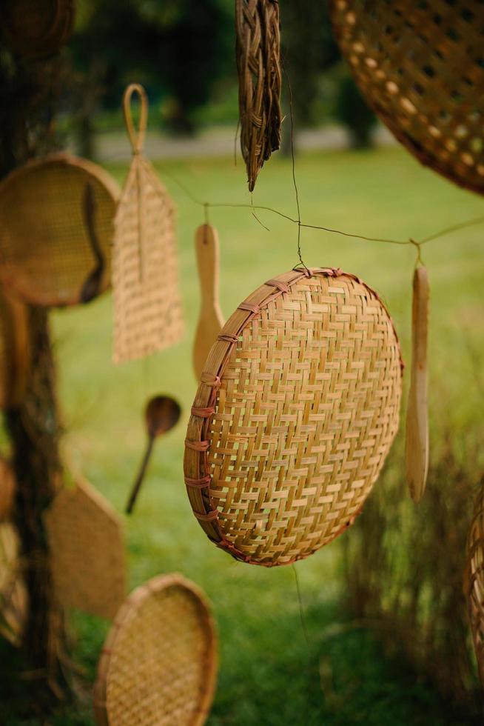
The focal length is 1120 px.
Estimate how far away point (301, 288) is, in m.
1.201
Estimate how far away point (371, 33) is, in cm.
123.5
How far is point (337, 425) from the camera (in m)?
1.238
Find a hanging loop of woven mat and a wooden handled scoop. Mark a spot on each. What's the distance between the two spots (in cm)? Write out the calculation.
Hanging loop of woven mat: pixel (143, 252), depth ≈ 157.8 cm
Wooden handled scoop: pixel (418, 390), depth ≈ 127.9 cm
Difference across the image ≈ 38.7 cm
Depth difference = 157.8 − 127.9 = 29.9 cm
Straight-line distance = √(difference across the image² + depth difference²) = √(38.7² + 29.9²) = 48.9 cm
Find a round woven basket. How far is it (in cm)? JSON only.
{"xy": [293, 417], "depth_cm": 119.8}
